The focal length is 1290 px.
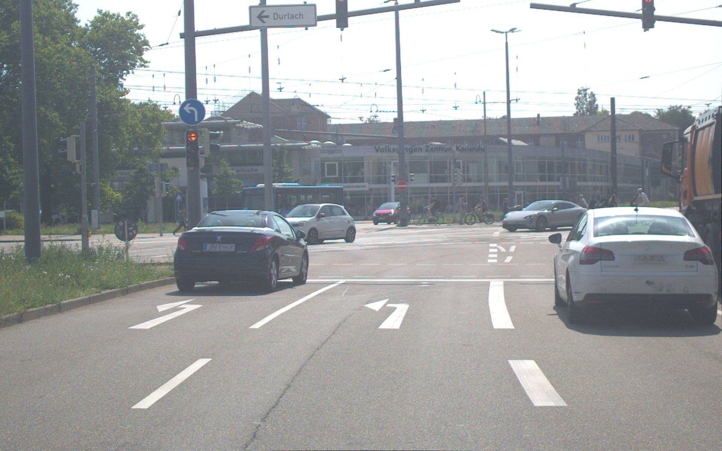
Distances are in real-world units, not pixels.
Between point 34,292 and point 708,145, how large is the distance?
12682 millimetres

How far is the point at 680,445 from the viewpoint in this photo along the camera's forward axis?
822 centimetres

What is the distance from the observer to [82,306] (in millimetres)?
18031

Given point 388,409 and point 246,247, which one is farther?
point 246,247

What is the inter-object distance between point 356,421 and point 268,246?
12771mm

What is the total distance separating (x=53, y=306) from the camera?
56.0 ft

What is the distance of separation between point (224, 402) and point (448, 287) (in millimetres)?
13373

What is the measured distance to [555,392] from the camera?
34.4ft

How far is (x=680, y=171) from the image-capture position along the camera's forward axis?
82.9 ft

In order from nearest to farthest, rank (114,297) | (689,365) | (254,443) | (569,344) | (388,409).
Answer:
(254,443) → (388,409) → (689,365) → (569,344) → (114,297)

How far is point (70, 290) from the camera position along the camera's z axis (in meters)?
17.7

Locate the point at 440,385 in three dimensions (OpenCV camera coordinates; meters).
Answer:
(0.69, 1.38, 10.89)

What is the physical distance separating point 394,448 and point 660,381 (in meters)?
3.83

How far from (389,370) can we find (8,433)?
4154 millimetres

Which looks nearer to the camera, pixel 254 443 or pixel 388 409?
pixel 254 443

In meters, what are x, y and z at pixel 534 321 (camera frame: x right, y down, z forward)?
(2.25, 1.28, 16.50)

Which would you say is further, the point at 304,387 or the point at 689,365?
the point at 689,365

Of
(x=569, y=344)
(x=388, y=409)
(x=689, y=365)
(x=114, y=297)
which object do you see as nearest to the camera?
(x=388, y=409)

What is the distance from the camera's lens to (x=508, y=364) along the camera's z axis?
40.3ft

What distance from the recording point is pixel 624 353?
42.9 feet

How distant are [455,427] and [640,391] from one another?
2.24m

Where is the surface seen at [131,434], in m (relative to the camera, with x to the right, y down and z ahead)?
(-1.48, 1.39, 8.41)

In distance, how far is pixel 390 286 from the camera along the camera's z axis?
23.2 metres
